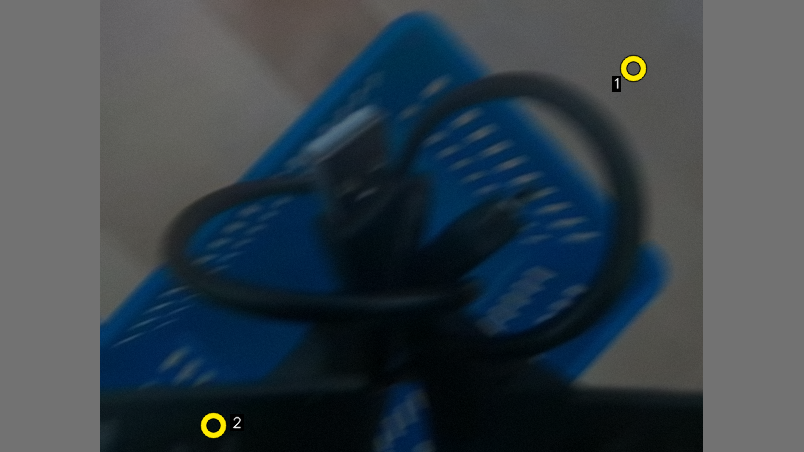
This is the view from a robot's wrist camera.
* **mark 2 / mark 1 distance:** 220 millimeters
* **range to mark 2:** 34 millimeters
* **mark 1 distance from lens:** 200 millimeters
